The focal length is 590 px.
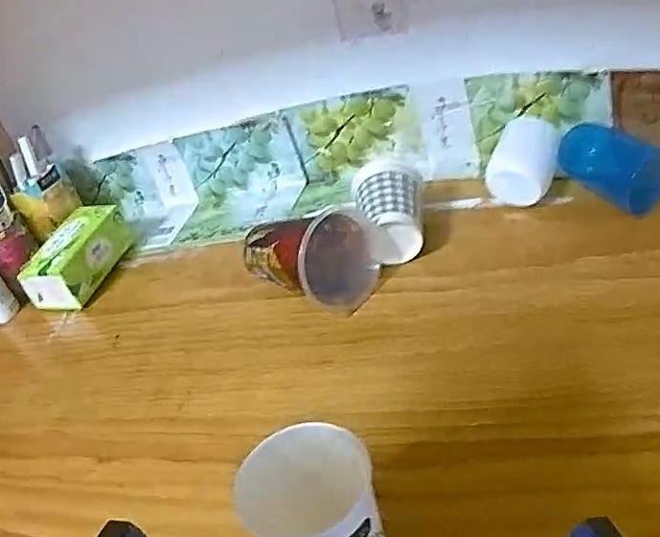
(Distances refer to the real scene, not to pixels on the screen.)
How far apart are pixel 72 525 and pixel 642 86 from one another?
2.231 feet

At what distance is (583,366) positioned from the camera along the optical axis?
39.0cm

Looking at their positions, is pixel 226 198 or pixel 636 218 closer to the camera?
pixel 636 218

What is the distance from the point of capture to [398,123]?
0.656m

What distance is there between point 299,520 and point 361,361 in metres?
0.173

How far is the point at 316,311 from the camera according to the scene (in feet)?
1.720

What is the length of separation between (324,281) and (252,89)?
299mm

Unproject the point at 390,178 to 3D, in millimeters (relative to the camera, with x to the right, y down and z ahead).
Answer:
(55, -84, 549)

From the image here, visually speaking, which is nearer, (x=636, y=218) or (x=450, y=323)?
(x=450, y=323)

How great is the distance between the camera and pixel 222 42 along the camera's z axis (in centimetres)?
63.8

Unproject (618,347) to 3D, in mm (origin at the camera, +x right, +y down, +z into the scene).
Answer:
(210, 52, 394)

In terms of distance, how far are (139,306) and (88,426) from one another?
16.4 cm

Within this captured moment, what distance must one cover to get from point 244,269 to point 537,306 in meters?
0.301

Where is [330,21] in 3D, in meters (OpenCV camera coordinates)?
(-0.002, -0.266, 0.600)

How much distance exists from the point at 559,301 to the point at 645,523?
20.2cm

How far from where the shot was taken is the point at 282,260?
0.499m

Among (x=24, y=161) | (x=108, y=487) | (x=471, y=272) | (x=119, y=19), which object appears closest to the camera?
(x=108, y=487)

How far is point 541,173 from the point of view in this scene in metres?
0.541

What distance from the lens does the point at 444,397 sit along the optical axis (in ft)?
1.330

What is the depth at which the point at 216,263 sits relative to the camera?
64.1cm

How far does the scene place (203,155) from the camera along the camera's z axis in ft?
2.427

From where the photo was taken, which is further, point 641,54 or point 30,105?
point 30,105

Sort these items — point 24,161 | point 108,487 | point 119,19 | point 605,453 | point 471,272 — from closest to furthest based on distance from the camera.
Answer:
1. point 605,453
2. point 108,487
3. point 471,272
4. point 119,19
5. point 24,161
